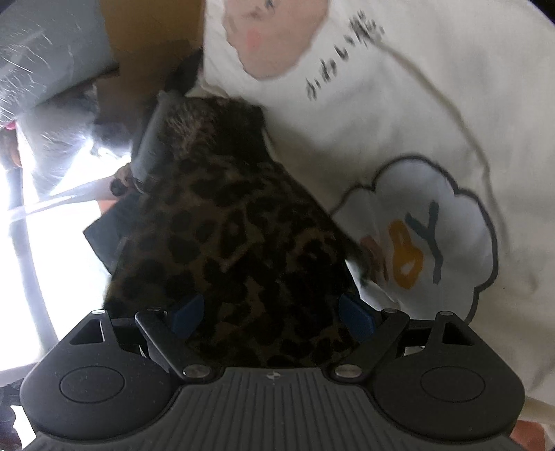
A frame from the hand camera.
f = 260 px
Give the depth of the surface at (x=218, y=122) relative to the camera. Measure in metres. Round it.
Approximately 0.33 m

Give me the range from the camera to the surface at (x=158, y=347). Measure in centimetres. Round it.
Approximately 6 cm

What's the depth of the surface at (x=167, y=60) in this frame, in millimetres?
Approximately 535 mm

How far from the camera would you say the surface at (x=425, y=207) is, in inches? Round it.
Approximately 5 in

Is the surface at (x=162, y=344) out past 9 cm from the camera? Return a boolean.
False

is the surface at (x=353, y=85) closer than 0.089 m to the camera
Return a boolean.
False

